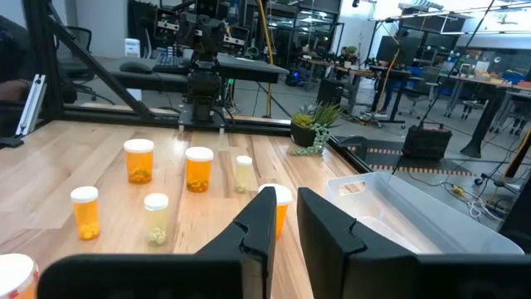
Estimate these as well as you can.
Based on this photo, does the end effector appear right of the small medicine bottle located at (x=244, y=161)?
Yes
Right or left — which way should the gripper go to line up with the round white cap located at (x=197, y=154)?
Left
